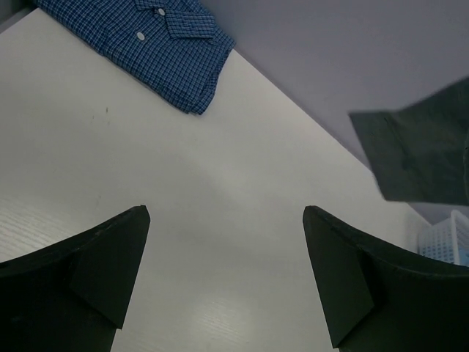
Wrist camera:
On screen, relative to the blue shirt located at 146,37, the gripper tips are lower.
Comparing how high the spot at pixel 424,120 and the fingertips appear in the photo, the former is higher.
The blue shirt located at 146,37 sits 45.0 centimeters from the camera.
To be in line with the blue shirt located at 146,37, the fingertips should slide 13.5 centimeters to the left.
